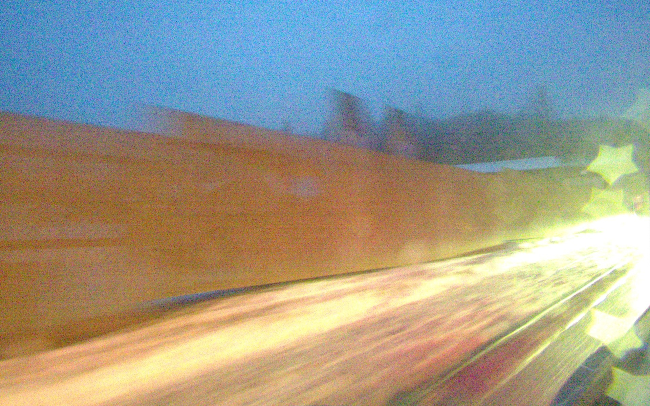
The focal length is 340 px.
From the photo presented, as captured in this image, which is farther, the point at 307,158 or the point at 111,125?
the point at 307,158

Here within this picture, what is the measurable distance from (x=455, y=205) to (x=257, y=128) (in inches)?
201

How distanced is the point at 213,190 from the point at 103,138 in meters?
1.20

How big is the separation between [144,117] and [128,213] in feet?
3.12

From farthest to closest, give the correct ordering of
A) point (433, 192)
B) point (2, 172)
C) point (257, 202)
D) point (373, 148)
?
point (433, 192) → point (373, 148) → point (257, 202) → point (2, 172)

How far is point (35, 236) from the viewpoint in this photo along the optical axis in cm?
294

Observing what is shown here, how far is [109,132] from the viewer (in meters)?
3.30

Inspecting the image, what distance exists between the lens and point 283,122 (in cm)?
455

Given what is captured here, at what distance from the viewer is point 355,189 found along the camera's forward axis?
18.2 feet

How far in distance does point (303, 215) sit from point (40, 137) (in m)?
2.97

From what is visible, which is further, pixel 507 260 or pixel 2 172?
pixel 507 260

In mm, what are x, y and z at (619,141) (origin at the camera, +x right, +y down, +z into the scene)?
(60888, -11275, 68517)

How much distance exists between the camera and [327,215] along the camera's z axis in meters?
5.13

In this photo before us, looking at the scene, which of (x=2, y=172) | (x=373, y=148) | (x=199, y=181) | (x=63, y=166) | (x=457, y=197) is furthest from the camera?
(x=457, y=197)

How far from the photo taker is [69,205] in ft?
10.1

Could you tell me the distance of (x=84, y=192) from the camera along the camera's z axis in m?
3.18

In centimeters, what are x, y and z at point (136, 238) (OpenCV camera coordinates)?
(-188, 38, 344)

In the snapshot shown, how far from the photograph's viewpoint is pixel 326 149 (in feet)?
16.7

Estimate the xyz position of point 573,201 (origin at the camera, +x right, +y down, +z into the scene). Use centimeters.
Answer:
(1026, 11, 1363)

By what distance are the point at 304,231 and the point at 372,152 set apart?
6.42 ft

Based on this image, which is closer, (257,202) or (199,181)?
(199,181)

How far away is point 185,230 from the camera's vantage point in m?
3.76

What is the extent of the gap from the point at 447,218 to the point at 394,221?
1836 millimetres
